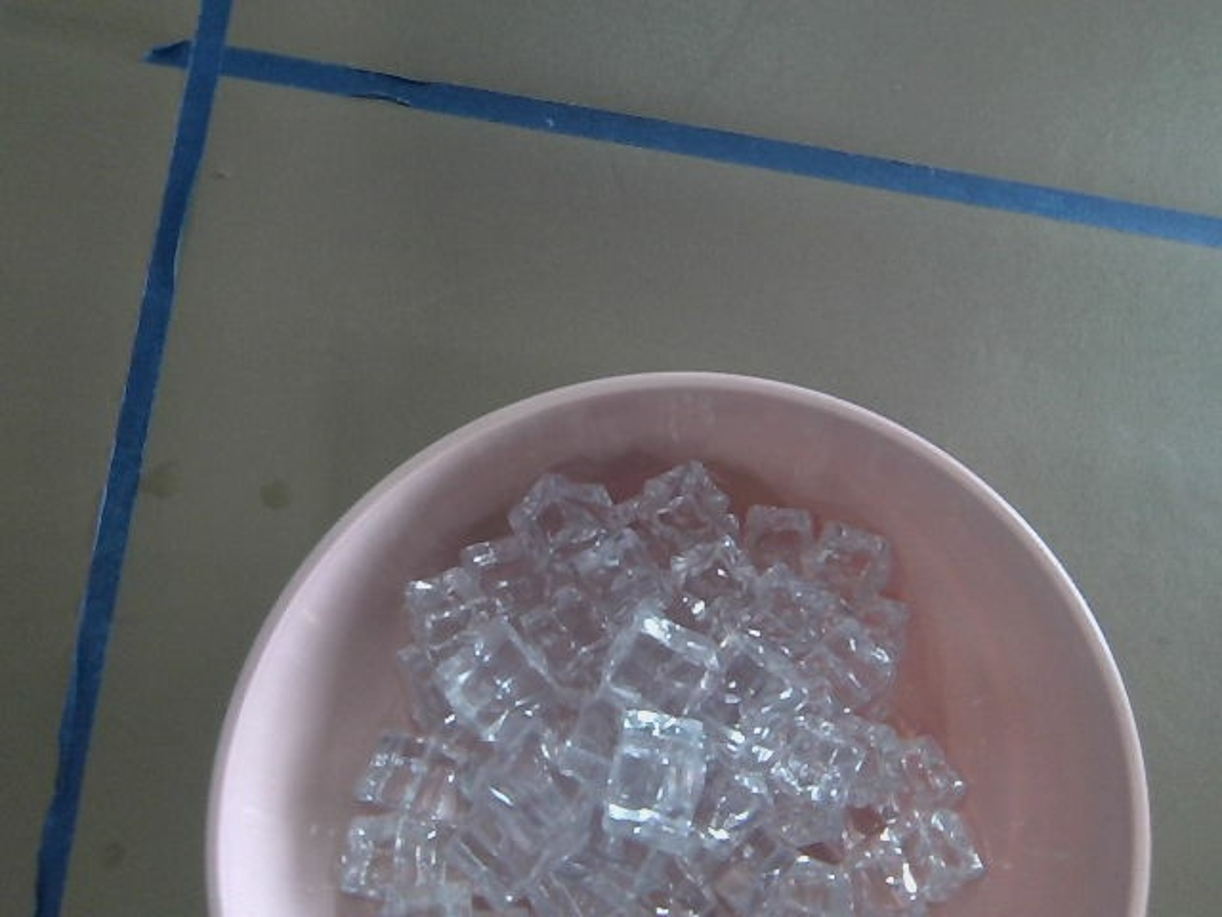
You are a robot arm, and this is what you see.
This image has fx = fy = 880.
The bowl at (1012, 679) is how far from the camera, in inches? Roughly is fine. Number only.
9

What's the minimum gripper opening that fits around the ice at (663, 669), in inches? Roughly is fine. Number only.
1

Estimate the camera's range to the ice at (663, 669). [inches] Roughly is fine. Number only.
9

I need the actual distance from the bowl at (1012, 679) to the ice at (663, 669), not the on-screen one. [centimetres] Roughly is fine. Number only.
9

